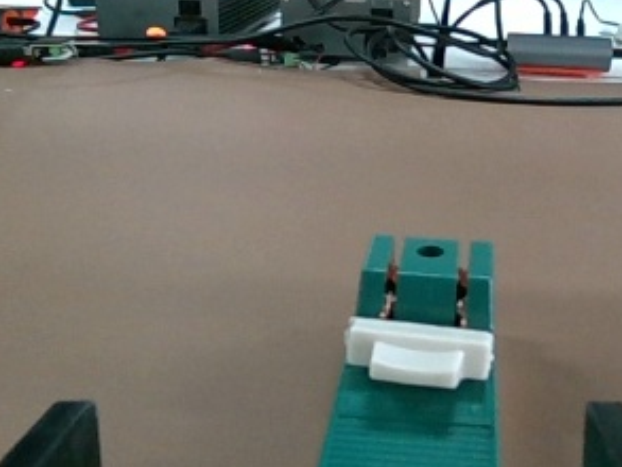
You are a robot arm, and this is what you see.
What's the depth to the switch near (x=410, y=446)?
Along the camera's viewing axis, the switch near (x=410, y=446) is 8.0 inches out.
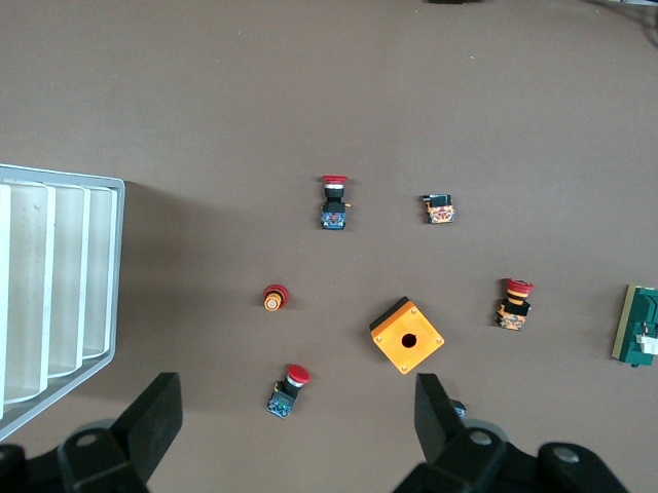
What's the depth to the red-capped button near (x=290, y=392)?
Along the camera's viewing axis, the red-capped button near (x=290, y=392) is 24.5 inches out.
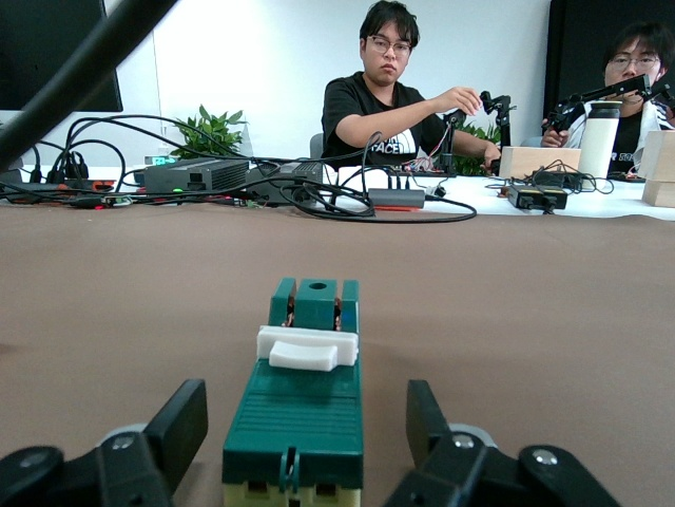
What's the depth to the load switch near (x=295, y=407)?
Along the camera's viewing axis, the load switch near (x=295, y=407) is 5.5 inches out.
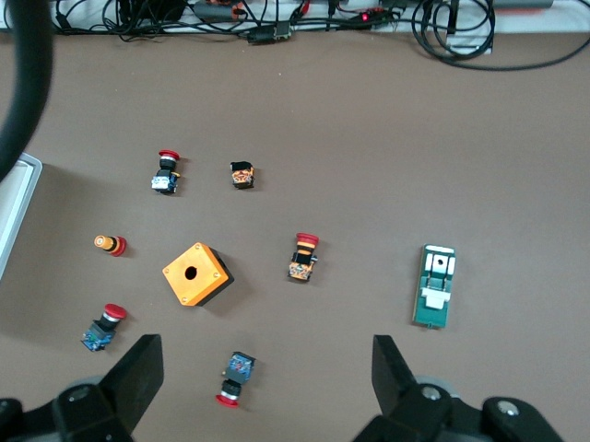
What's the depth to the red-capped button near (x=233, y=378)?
Along the camera's viewing axis, the red-capped button near (x=233, y=378) is 21.7 inches out.
